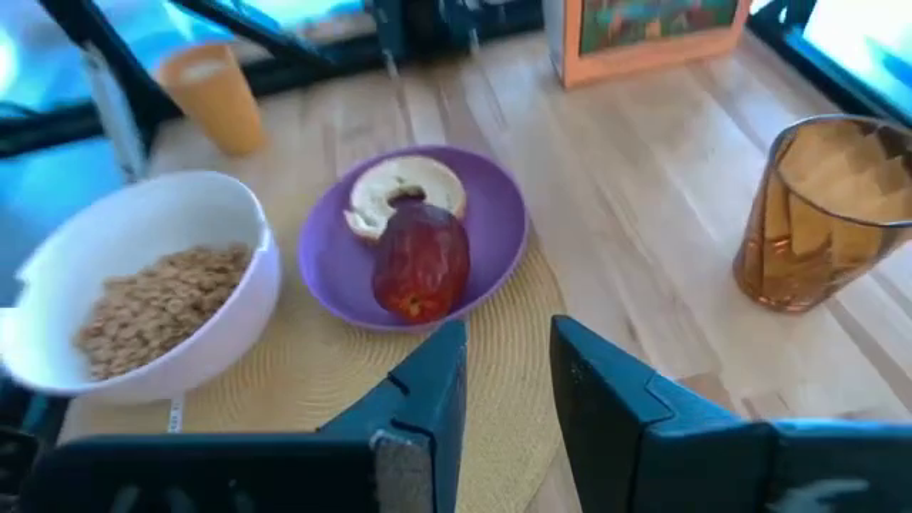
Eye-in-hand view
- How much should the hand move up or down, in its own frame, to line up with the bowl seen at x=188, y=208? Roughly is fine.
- down: 4 cm
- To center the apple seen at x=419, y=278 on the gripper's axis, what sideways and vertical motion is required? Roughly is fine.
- left: 4 cm, then down: 6 cm
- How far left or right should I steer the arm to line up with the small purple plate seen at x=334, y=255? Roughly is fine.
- left: 13 cm
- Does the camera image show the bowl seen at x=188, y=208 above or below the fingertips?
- above
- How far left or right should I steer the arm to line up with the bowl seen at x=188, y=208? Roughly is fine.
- left: 24 cm
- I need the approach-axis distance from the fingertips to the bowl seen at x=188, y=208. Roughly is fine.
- 27 cm
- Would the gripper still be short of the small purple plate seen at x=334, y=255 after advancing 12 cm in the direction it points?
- yes
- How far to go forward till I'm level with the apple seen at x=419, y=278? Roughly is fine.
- 19 cm
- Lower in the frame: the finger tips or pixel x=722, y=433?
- pixel x=722, y=433
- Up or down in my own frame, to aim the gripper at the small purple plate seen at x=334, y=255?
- down
